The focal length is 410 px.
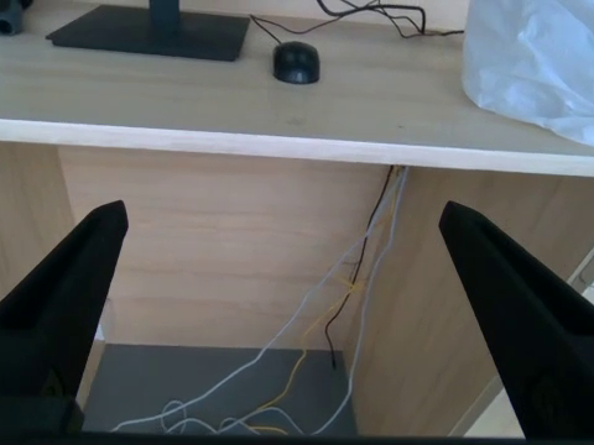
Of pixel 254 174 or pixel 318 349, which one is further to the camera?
pixel 318 349

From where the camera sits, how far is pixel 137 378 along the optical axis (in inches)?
43.13

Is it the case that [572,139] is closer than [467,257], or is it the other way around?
[467,257]

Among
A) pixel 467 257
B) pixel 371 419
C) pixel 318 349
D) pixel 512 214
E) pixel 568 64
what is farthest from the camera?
pixel 318 349

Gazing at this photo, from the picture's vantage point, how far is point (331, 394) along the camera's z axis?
1144mm

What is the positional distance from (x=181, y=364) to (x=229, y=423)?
0.219 meters

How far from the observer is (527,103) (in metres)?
0.402

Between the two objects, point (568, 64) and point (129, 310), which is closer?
point (568, 64)

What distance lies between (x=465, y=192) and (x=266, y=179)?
1.289 ft

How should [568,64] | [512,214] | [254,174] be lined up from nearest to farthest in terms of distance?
[568,64]
[512,214]
[254,174]

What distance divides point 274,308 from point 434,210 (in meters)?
0.548

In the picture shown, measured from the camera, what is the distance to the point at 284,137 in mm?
318

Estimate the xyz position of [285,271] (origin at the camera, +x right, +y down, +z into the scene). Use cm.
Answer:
(-3.4, 12.8, 104.3)

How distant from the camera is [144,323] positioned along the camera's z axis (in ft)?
3.692

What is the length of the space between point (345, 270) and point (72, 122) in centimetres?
82.3

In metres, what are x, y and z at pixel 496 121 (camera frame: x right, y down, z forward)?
(0.186, -0.094, 0.404)

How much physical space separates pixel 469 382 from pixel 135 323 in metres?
0.872

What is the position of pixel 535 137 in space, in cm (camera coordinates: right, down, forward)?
(20.8, -7.4, 38.1)

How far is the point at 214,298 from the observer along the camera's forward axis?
108.5 cm

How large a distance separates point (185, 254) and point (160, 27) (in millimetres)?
585

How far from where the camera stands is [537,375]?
0.091 metres

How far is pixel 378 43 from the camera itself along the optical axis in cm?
60.5

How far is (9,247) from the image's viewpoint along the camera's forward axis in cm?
64.3
